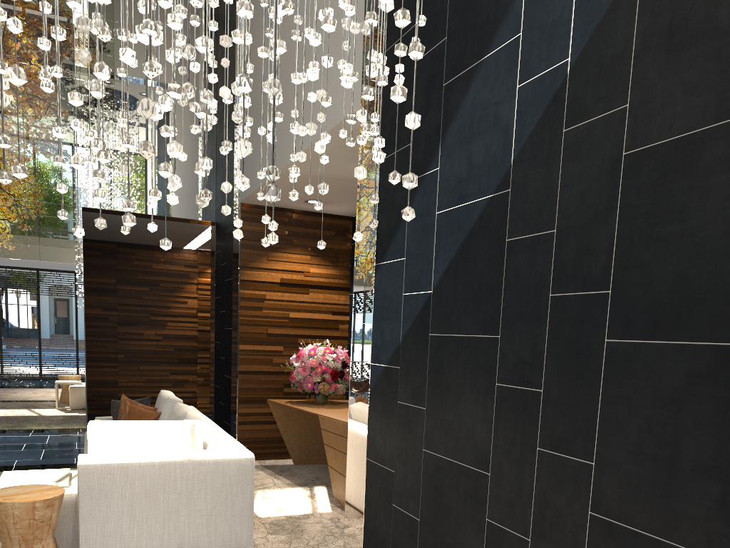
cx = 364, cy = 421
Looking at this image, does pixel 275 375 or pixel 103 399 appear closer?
pixel 275 375

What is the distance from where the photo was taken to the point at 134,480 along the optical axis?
3637mm

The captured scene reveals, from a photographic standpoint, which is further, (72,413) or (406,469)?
(72,413)

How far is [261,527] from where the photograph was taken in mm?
4599

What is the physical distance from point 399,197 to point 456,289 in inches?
30.9

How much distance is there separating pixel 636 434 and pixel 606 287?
0.47 meters

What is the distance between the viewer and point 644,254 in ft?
5.88

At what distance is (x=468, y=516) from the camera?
2.65m

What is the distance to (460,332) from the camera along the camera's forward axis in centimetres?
269

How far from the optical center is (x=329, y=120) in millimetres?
4077

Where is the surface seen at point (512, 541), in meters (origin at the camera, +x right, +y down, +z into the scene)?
(0.57, 0.46, 2.38)

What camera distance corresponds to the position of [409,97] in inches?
121

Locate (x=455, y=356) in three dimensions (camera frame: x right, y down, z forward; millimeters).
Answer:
(403, -290, 2725)

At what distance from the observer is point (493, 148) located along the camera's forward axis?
245 cm

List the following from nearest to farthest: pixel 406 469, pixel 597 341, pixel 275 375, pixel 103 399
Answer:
1. pixel 597 341
2. pixel 406 469
3. pixel 275 375
4. pixel 103 399

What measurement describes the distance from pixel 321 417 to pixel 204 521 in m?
1.90

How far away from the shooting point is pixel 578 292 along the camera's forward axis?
6.69 feet

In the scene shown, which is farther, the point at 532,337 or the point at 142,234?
the point at 142,234

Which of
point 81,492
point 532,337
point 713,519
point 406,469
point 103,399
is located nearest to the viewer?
point 713,519

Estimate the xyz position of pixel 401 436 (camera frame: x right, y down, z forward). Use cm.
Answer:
(19, 8, 321)

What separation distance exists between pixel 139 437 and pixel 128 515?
19.5 inches

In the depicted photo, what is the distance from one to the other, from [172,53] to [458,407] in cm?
171

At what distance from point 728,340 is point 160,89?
7.20 feet
